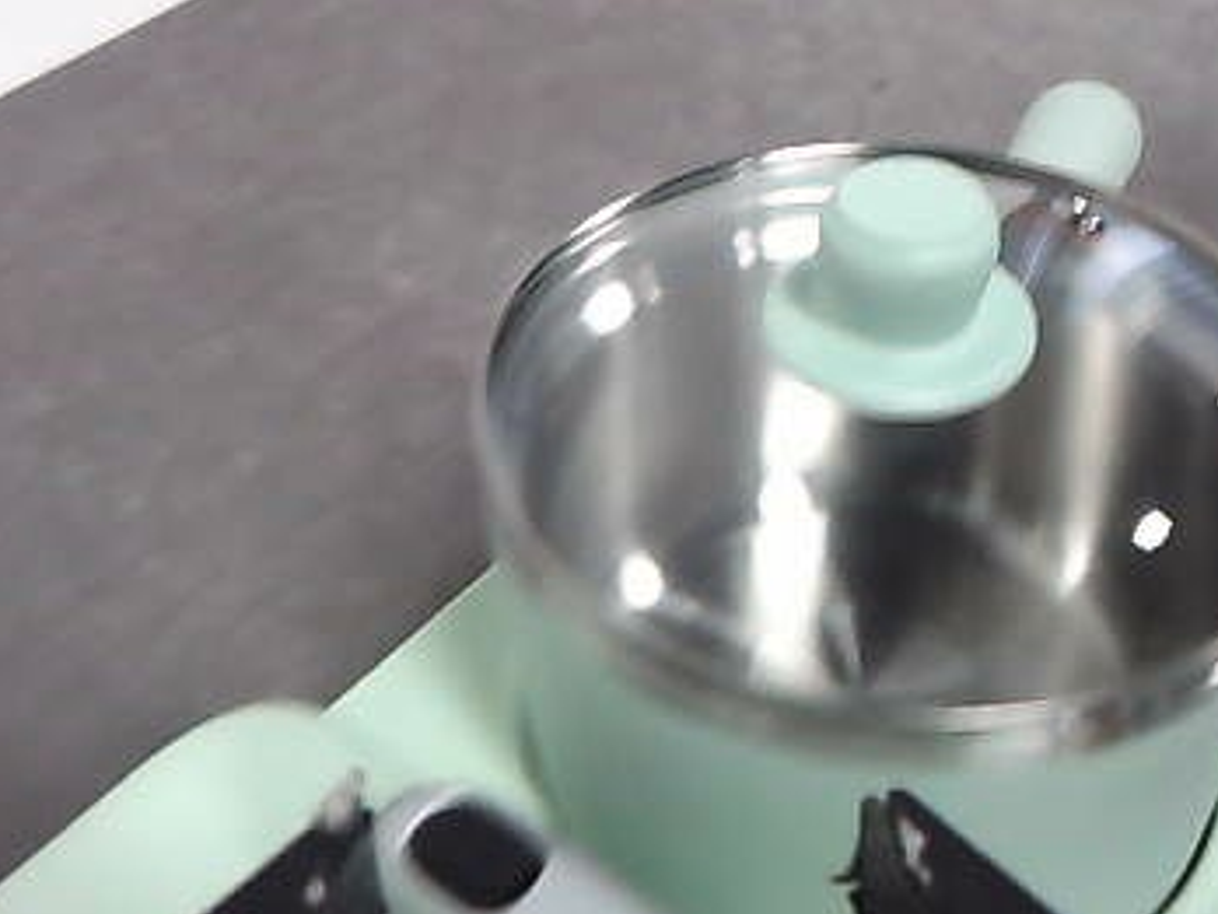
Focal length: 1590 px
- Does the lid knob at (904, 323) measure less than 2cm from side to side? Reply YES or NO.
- NO.
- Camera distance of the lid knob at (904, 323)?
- 27.4cm.
